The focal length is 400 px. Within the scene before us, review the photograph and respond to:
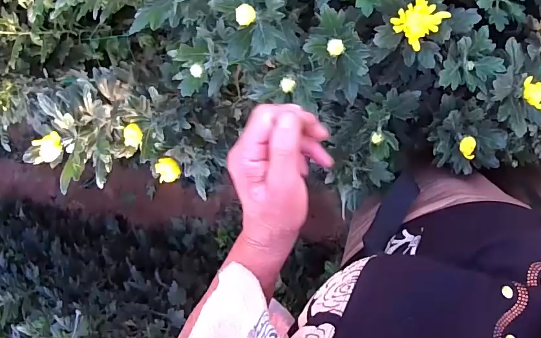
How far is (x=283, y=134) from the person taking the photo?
1.072 ft

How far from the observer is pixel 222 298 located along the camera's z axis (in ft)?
1.06

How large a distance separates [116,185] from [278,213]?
131.5 centimetres

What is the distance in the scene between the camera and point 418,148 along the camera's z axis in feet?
1.78

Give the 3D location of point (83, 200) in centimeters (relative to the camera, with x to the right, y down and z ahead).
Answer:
(-76.6, 11.9, 148.6)

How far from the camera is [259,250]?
1.130 ft

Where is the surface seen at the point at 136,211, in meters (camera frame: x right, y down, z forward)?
(-0.508, 0.152, 1.433)

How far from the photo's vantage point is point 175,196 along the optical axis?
1335mm

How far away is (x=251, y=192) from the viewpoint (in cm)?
33.7

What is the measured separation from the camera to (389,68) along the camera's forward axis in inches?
18.59

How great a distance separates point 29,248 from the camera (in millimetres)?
980

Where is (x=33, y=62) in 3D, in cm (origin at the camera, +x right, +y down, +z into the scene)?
(-52.7, -22.0, 73.3)

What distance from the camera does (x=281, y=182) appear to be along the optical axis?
329 millimetres
